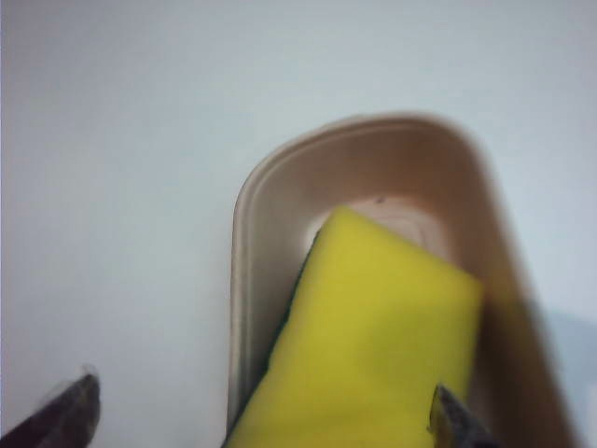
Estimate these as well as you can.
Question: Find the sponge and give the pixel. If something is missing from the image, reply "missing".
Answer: (373, 336)

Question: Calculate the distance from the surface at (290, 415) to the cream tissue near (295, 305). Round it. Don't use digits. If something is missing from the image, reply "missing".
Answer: missing

